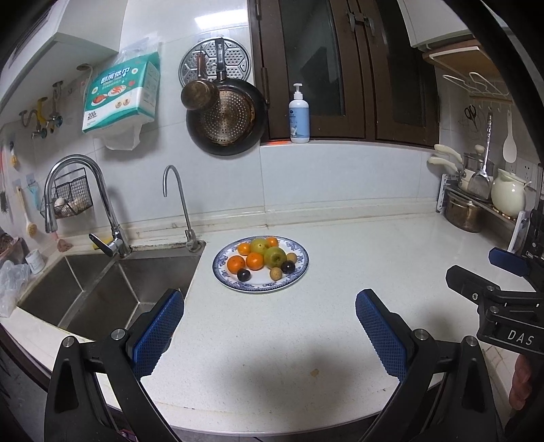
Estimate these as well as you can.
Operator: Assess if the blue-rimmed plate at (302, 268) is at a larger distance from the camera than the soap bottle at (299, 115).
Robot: No
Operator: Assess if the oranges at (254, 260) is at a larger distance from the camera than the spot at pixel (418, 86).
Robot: No
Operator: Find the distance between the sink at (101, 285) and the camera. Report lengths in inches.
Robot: 18.5 inches
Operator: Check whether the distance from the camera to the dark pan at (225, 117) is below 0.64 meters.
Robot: Yes
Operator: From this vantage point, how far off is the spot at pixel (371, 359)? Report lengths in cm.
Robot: 23.8 centimeters
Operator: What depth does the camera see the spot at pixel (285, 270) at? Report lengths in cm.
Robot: 42.8 centimeters
